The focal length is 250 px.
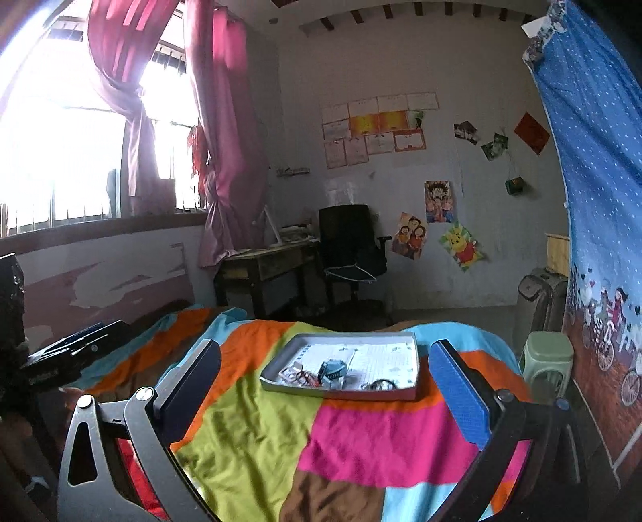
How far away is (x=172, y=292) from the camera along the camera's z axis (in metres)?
1.18

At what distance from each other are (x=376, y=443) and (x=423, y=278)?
197.5 centimetres

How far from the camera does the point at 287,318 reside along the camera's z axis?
2.21 meters

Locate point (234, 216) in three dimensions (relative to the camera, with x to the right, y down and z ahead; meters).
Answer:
(-0.621, -0.390, 1.642)

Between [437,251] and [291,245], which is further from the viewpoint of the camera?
[437,251]

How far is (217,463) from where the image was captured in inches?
11.55

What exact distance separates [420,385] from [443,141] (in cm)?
211.4

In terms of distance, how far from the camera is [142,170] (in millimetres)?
879

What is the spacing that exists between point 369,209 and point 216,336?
5.840 ft

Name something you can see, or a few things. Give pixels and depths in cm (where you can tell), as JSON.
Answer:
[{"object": "blue watch", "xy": [333, 370], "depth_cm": 51.8}, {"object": "shallow grey tray", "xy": [409, 353], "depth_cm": 57.8}, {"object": "desk", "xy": [265, 261], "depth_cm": 140.9}, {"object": "green stool", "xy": [547, 357]}]

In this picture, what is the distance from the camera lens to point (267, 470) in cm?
29.7

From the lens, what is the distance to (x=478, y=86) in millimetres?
1485

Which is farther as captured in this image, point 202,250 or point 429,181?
point 429,181

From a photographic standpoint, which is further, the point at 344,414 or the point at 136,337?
the point at 136,337

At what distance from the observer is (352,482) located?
26.3cm

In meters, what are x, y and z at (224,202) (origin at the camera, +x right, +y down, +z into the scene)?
(-0.681, -0.479, 1.581)

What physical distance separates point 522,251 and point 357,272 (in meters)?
1.56

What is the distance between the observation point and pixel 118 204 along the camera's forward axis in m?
0.88
